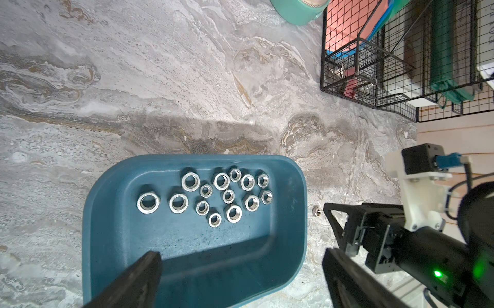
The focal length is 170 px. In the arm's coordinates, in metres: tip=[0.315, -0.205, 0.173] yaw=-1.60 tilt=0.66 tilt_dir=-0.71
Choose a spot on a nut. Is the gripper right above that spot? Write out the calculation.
Nut: at (144, 209)
Where the gripper would land: (191, 200)
Error right in the image: about -0.056 m
Error up in the image: about -0.003 m
Image right, in the arm's axes = (cos(yaw), sin(yaw)) = (cos(-1.60), sin(-1.60)) = (-0.029, -1.000)
Image up, in the arm's axes = (-sin(yaw), cos(yaw)) = (1.000, -0.029)
Move = error right * image right + error up * image up = -0.056 * (-0.029, -1.000) + (-0.003) * (1.000, -0.029) = (-0.001, 0.056) m
New position = tip + move = (0.315, -0.205) + (-0.001, 0.056) = (0.314, -0.149) m
Length of the move = sqrt((-0.001)^2 + 0.056^2) = 0.056 m
Lined up (within 0.02 m)? 0.056 >= 0.02, so no
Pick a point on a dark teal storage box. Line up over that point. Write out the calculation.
Dark teal storage box: at (227, 264)
Where the gripper would land: (191, 200)
Error right in the image: about 0.050 m
Error up in the image: about -0.091 m
Image right, in the arm's axes = (cos(yaw), sin(yaw)) = (cos(-1.60), sin(-1.60)) = (-0.029, -1.000)
Image up, in the arm's axes = (-sin(yaw), cos(yaw)) = (1.000, -0.029)
Move = error right * image right + error up * image up = 0.050 * (-0.029, -1.000) + (-0.091) * (1.000, -0.029) = (-0.092, -0.047) m
New position = tip + move = (0.315, -0.205) + (-0.092, -0.047) = (0.223, -0.252) m
Length of the move = sqrt((-0.092)^2 + (-0.047)^2) = 0.103 m
Lined up to begin with (within 0.02 m)? 0.103 >= 0.02, so no
